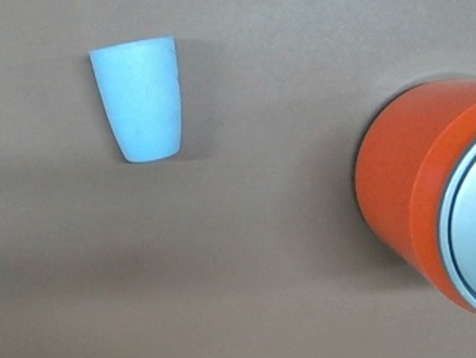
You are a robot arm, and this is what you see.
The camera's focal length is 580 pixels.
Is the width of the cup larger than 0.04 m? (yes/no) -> yes
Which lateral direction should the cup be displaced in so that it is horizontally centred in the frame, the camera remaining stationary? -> right
